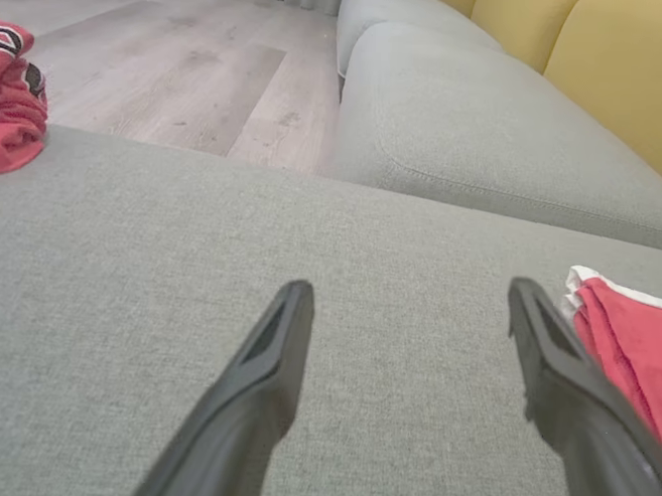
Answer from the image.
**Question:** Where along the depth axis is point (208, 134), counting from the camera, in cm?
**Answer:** 136.4 centimetres.

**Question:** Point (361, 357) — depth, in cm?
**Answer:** 24.9 centimetres.

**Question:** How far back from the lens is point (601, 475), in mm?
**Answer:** 61 millimetres.

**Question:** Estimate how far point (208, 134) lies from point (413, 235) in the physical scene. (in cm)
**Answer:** 110.6 centimetres.

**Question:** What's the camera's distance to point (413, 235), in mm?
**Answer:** 366 millimetres.

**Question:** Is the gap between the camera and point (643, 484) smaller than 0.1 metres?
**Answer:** Yes.

